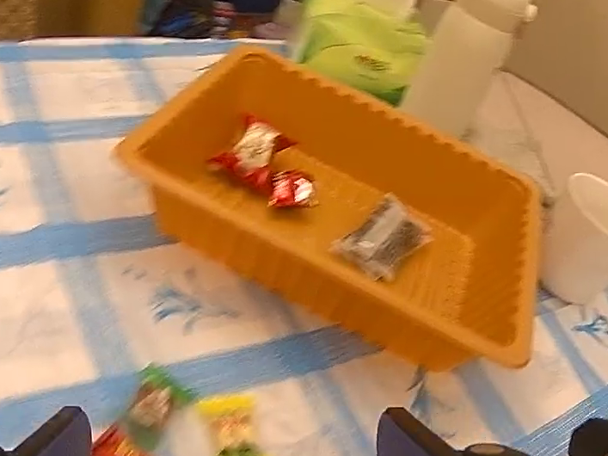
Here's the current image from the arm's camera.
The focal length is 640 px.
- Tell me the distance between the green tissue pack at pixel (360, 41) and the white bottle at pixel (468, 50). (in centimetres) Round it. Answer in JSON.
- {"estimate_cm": 12}
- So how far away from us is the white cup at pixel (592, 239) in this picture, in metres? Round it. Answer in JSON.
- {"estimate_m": 0.44}
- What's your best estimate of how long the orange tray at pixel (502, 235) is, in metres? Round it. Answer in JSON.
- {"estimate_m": 0.27}
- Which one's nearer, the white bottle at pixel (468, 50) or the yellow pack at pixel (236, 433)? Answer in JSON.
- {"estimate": "yellow pack"}
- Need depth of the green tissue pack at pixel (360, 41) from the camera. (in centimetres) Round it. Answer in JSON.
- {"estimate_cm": 59}
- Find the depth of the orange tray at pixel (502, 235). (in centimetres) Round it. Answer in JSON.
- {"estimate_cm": 46}
